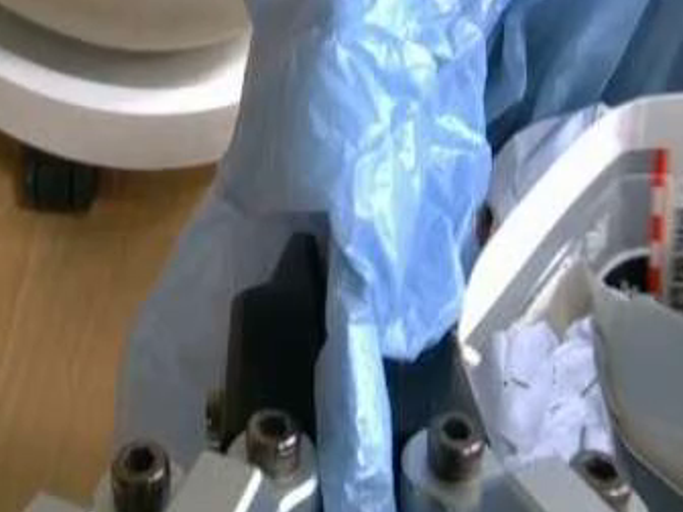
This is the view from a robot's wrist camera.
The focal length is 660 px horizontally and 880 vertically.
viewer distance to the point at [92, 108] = 36 centimeters
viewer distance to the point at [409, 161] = 11 centimeters
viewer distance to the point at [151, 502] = 9 centimeters
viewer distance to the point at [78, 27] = 33 centimeters
